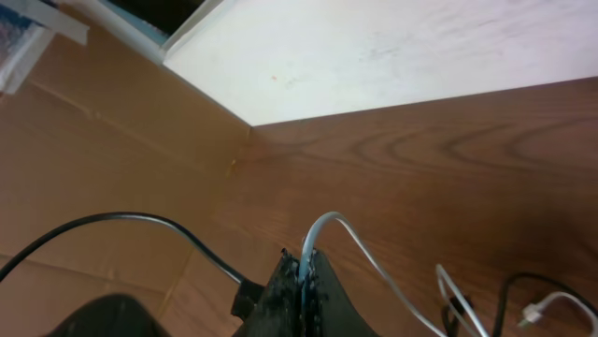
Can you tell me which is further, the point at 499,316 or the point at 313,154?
the point at 313,154

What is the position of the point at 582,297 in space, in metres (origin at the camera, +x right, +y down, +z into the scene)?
(0.297, 0.135, 0.312)

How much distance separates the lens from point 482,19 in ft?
1.274

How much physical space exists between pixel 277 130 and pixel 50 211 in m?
0.631

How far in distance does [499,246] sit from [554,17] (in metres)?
0.282

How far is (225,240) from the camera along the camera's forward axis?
2.818 feet

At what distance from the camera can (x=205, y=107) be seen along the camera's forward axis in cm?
99.0

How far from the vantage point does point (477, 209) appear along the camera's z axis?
423 mm

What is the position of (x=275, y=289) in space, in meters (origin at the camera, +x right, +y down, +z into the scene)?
(-0.005, 0.030, 0.074)

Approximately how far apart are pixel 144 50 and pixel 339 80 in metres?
0.610

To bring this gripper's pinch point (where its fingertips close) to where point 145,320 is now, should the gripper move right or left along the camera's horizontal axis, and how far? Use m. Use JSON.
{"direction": "left", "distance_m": 0.082}

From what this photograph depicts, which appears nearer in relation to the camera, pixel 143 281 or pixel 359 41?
pixel 359 41

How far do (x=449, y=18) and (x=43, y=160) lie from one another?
0.921 metres

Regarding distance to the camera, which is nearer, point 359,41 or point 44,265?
point 359,41

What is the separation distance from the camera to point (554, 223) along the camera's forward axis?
1.166ft

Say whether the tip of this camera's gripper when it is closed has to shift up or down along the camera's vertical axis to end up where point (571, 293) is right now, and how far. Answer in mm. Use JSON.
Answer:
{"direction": "down", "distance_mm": 99}

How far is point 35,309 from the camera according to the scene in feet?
2.445

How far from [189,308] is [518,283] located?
2.542 feet

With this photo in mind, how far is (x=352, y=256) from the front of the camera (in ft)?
1.749

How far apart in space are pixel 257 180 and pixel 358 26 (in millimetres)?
524

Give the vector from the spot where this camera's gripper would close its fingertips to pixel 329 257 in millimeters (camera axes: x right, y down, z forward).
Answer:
(62, 135, 474)

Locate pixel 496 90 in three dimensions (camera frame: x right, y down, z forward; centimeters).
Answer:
(32.2, -12.3, 48.3)

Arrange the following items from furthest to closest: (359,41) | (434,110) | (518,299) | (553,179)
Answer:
(434,110), (359,41), (553,179), (518,299)

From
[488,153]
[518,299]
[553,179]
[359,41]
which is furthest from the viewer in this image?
[359,41]

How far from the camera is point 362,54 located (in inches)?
21.15

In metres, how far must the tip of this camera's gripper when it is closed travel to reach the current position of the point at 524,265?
0.387

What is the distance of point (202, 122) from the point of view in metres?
0.986
